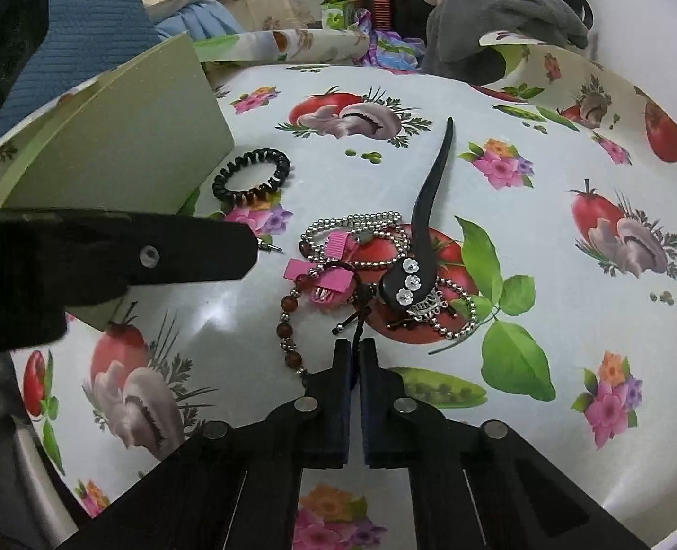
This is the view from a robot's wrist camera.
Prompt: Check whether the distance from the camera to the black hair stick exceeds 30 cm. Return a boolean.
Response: false

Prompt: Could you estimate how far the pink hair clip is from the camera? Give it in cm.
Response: It's 13.2 cm away.

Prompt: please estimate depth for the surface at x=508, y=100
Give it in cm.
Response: The camera is 21.2 cm from the surface at x=508, y=100.

